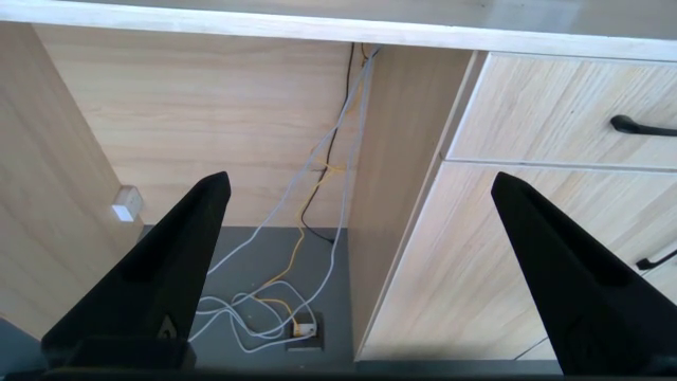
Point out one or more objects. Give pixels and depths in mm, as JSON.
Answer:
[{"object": "cabinet", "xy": [550, 116], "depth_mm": 376}]

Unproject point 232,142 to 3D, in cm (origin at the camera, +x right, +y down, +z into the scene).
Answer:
(-32.3, -16.7, 105.7)

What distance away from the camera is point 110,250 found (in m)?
1.11

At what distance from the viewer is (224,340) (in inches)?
43.39

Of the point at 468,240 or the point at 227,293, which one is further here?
the point at 227,293

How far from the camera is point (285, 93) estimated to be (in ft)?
3.08

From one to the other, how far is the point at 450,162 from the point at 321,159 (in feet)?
2.32

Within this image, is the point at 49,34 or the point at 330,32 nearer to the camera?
the point at 330,32

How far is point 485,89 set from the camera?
1.169 feet

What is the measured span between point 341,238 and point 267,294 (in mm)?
340

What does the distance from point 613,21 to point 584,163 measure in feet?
0.54

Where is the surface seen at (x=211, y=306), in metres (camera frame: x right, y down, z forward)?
(-0.425, 0.361, 1.159)

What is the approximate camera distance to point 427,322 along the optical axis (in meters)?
0.78

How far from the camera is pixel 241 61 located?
0.87m

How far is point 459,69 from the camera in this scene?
384 millimetres

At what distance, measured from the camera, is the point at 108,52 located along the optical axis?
0.84m

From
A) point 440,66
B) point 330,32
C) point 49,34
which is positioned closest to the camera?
point 330,32

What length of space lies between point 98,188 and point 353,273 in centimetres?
81.5
